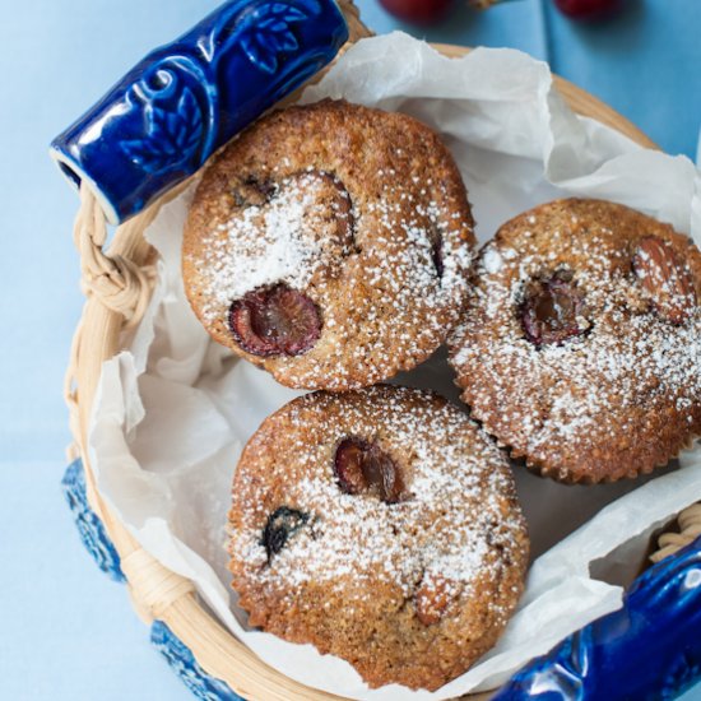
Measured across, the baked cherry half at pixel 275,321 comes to 0.020 metres.
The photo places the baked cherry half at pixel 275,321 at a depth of 0.339 metres.
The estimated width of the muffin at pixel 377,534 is 0.070 metres.
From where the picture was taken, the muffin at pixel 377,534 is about 0.335 metres away.
